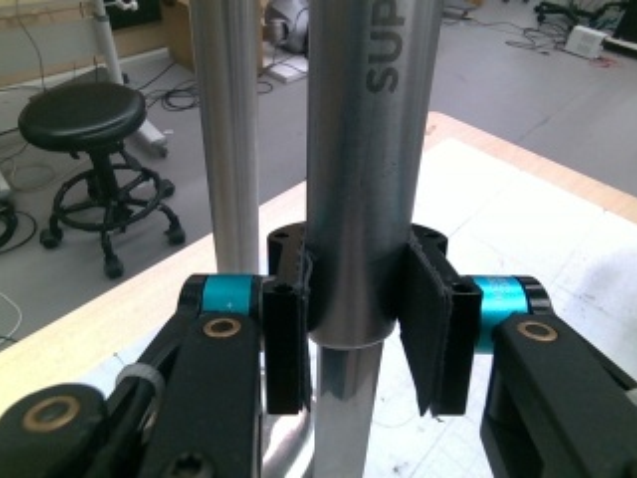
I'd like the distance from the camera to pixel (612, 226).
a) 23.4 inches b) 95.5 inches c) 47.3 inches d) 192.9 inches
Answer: a
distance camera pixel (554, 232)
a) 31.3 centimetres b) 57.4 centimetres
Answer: b
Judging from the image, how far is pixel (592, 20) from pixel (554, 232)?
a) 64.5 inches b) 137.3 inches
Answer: b
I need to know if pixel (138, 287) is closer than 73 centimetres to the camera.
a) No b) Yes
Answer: b
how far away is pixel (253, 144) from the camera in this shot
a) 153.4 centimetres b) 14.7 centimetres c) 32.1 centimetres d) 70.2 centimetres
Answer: b
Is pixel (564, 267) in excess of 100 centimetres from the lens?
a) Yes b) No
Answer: b
